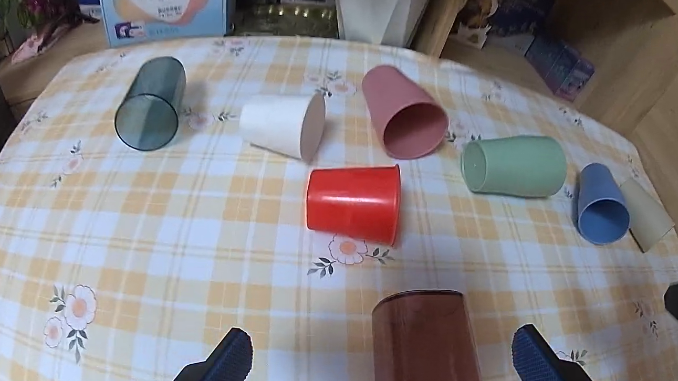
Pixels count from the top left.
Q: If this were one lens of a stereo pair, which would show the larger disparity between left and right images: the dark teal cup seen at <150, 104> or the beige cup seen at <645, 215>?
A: the dark teal cup
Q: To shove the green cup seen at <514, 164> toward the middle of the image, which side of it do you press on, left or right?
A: right
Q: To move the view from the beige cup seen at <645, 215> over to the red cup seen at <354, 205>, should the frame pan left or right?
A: left
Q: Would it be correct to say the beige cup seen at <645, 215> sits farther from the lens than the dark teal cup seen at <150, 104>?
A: yes
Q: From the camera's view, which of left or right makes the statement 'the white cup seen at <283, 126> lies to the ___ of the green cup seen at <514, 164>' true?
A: left
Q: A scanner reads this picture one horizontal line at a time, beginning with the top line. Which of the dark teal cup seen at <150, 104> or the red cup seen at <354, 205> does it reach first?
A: the dark teal cup
